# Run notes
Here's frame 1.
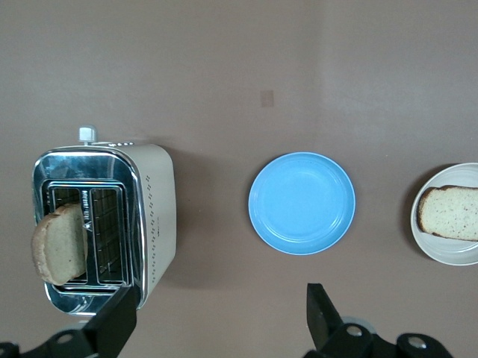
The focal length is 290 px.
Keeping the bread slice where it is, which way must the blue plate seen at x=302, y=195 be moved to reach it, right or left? Left.
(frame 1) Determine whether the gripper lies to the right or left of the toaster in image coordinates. Right.
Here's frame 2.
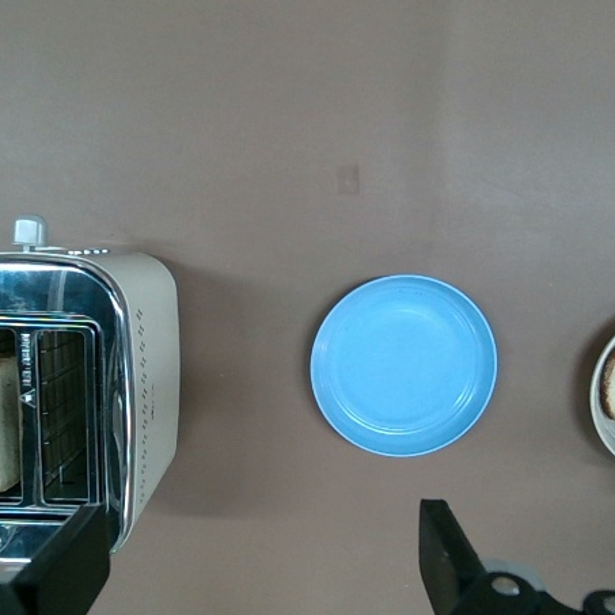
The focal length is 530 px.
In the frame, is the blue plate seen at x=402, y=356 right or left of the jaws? Right.
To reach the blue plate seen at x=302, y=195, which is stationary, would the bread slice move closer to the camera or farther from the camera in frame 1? Farther.
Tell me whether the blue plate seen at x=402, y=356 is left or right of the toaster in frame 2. Right.
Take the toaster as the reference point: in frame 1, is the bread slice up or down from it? Down.
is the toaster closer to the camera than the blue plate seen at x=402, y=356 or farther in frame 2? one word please Closer.
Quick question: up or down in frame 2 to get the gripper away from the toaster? Down.
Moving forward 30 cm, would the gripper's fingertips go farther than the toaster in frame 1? Yes.
